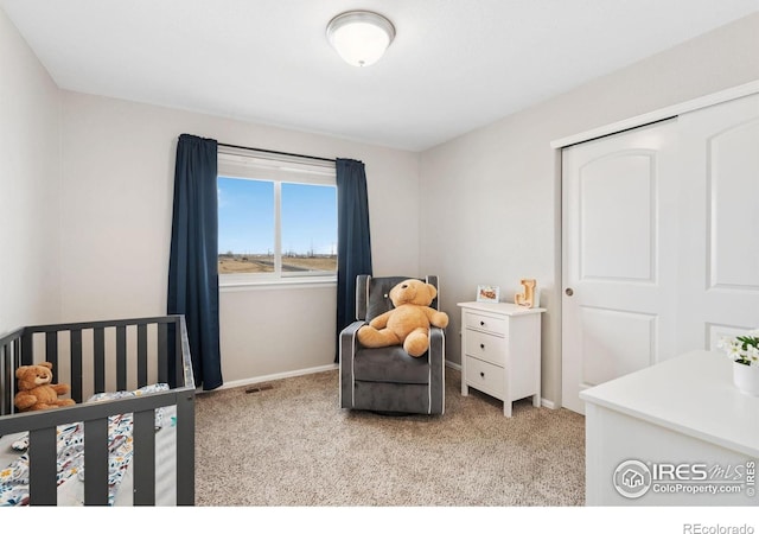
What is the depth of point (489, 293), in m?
3.053
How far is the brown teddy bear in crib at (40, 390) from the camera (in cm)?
166.4
